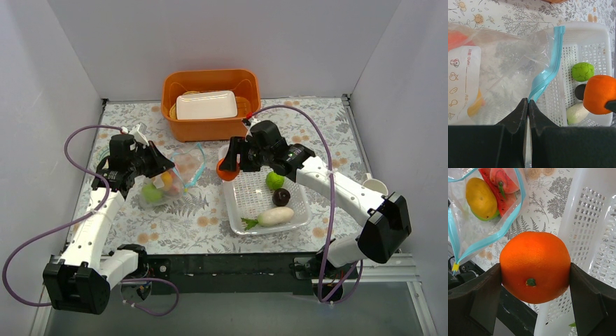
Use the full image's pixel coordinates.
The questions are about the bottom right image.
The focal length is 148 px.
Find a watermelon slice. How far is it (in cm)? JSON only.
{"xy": [492, 185], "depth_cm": 33.8}
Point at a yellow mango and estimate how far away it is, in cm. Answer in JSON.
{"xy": [481, 196], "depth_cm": 30.6}
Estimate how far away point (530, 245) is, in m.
0.12
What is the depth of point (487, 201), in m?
0.31
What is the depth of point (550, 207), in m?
0.34
